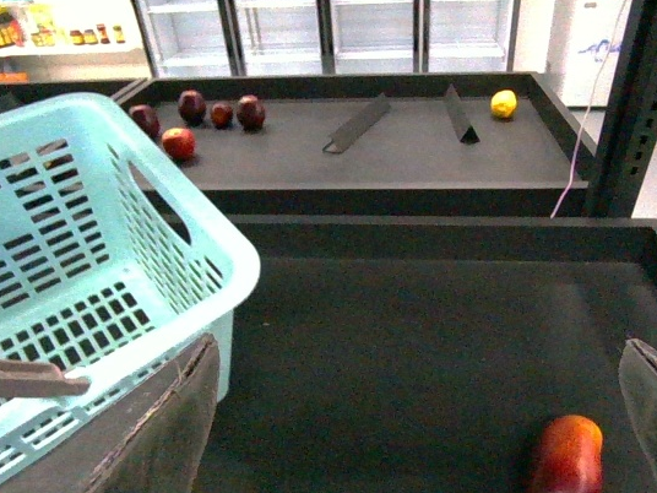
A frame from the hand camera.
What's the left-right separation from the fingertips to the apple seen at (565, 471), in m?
Right: 0.163 m.
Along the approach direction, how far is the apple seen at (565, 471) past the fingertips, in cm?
Approximately 20.6 cm.
